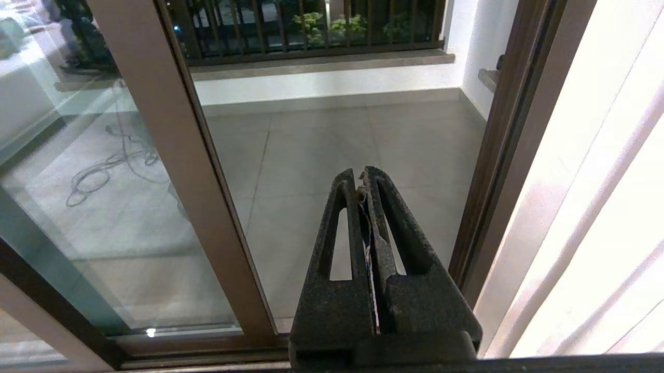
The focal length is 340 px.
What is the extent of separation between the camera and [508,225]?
55.1cm

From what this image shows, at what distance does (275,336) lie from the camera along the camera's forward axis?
0.962 meters

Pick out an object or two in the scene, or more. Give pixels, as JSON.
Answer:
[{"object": "brown door jamb", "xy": [493, 155]}, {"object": "railing", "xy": [311, 26]}, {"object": "door stile", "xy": [177, 155]}, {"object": "tiled balcony floor", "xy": [321, 145]}, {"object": "pale curtain", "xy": [597, 207]}]

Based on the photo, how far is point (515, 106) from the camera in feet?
1.552
